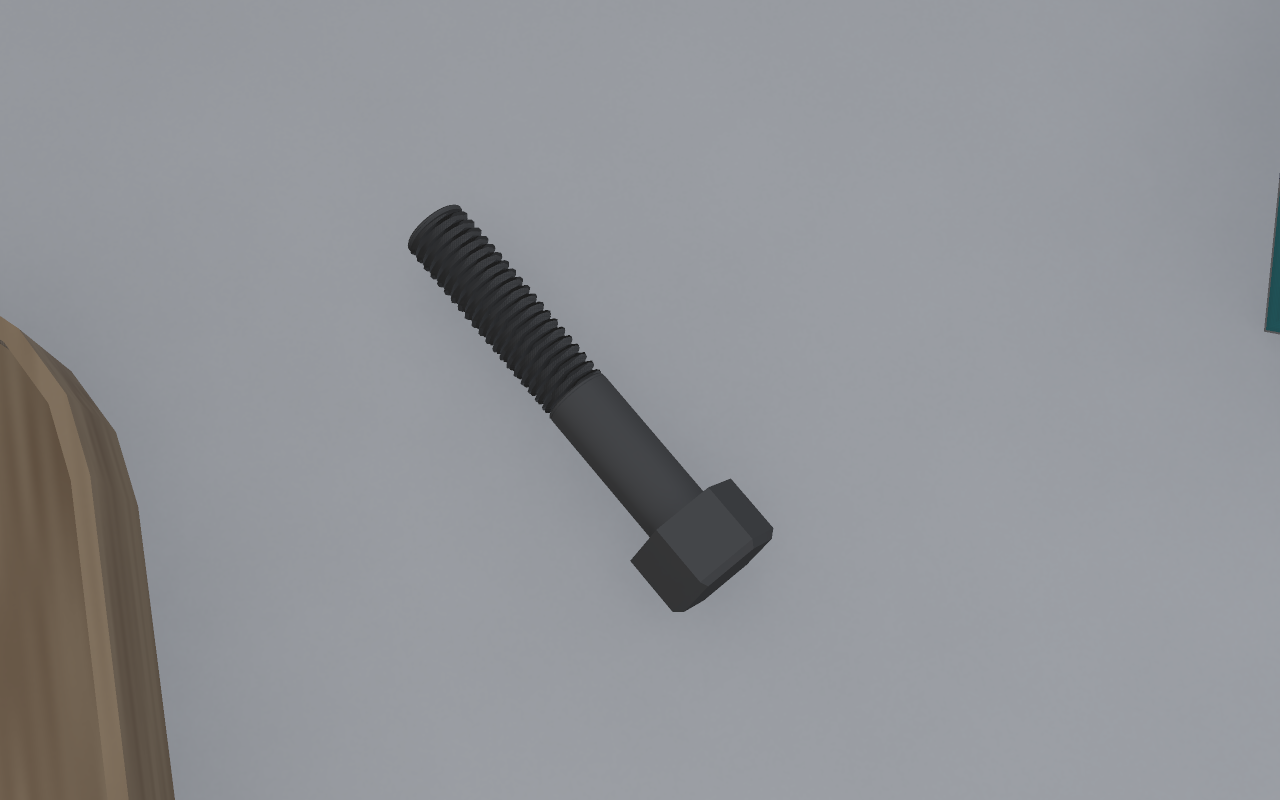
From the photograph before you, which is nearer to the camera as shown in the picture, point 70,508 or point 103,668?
point 103,668

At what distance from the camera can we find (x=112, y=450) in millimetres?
227

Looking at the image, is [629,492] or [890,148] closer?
[629,492]

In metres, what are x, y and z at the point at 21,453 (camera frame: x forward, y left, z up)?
(0.229, 0.087, -0.008)

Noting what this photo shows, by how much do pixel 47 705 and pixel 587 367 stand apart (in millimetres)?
87

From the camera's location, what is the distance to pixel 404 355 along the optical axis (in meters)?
0.236

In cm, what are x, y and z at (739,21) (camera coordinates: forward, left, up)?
(25.0, -1.5, 5.8)

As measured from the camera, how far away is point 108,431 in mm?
228

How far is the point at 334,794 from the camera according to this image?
0.220m

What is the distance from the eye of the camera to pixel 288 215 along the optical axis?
0.791ft

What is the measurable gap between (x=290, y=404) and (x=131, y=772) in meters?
0.057

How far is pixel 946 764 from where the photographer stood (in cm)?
22.1

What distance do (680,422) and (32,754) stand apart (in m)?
0.099

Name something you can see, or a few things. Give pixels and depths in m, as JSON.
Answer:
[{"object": "bolt", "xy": [596, 420], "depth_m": 0.220}]

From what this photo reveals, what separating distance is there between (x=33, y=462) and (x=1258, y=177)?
0.184 meters

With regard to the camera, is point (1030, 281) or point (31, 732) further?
point (1030, 281)

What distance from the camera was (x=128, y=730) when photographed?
20.5 centimetres

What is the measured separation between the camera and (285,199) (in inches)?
9.52
